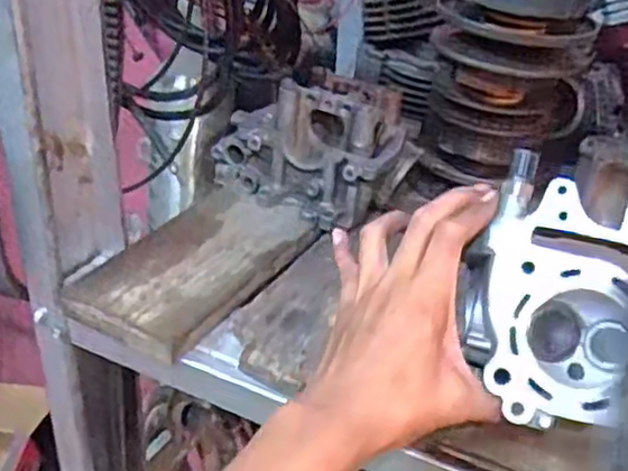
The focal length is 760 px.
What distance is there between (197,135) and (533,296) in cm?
56.3

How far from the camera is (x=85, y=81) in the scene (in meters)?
0.551

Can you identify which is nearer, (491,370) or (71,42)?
(491,370)

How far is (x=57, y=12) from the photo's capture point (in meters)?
0.514

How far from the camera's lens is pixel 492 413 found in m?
0.423

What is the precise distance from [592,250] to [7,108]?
1.204ft

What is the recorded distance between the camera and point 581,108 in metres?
0.763

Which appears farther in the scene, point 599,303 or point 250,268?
point 250,268

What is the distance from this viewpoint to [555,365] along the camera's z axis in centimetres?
42.1

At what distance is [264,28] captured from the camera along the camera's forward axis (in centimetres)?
67.3

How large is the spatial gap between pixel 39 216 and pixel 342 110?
10.59 inches

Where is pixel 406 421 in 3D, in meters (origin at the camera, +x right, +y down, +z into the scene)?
(0.049, 0.098, 0.403)

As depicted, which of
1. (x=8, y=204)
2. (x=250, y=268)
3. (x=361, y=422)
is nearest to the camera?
(x=361, y=422)

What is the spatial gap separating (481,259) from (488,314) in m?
0.032

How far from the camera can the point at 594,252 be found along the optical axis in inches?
16.34

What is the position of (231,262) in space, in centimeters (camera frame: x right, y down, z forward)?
(-6.5, 2.2, 60.0)

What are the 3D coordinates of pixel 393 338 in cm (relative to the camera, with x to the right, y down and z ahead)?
(4.4, 5.7, 41.9)

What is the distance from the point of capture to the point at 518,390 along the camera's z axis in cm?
41.7

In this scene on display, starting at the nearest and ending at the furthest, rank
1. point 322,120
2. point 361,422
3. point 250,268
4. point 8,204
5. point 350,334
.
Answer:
point 361,422, point 350,334, point 8,204, point 250,268, point 322,120

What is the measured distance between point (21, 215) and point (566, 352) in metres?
0.367

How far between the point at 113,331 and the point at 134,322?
0.062 ft

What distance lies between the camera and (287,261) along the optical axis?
2.019ft
